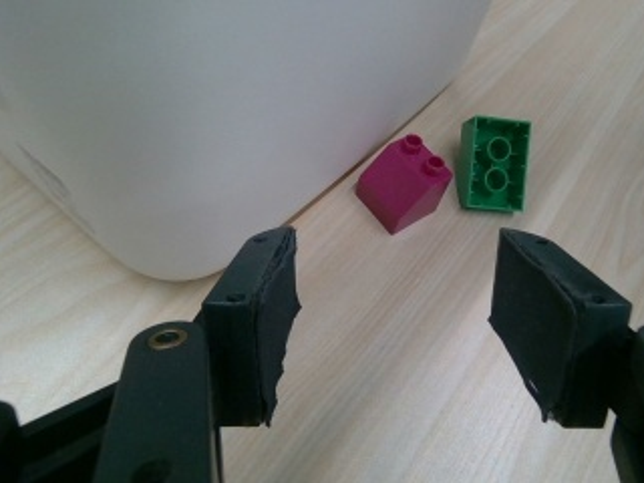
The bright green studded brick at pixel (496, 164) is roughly 0.035 metres across.
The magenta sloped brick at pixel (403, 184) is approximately 0.041 metres in width.
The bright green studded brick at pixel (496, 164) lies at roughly 0.232 metres from the camera.
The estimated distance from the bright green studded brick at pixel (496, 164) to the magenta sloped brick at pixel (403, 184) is 0.058 metres.
